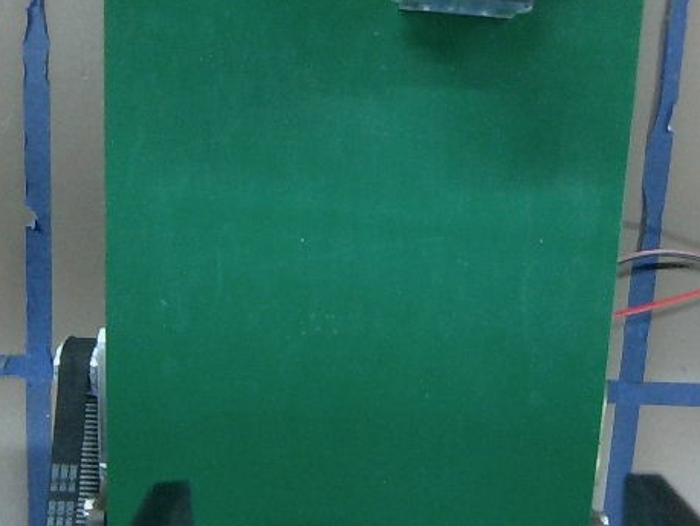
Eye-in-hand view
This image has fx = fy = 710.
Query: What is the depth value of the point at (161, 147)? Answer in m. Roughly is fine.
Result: 0.20
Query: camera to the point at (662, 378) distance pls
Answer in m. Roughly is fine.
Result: 0.29
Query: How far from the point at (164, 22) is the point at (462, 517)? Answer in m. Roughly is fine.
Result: 0.17
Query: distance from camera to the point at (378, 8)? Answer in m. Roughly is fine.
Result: 0.19
